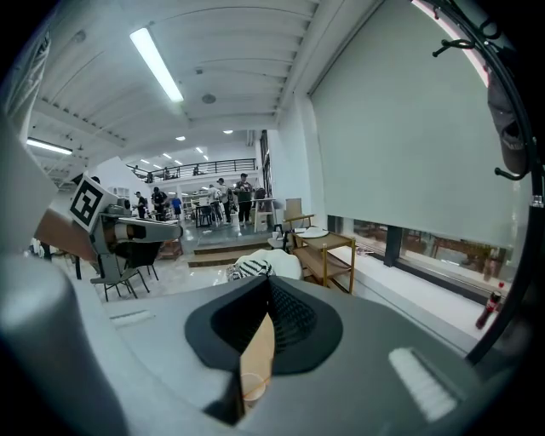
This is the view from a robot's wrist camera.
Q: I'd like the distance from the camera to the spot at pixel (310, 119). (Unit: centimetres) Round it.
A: 152 cm
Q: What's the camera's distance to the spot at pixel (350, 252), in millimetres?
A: 1212 mm
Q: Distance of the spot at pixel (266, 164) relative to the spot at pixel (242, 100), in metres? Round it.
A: 2.50 m
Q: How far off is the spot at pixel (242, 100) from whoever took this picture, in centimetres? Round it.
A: 185 cm
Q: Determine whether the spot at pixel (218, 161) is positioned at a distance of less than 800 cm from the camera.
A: Yes
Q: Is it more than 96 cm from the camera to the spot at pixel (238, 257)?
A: Yes
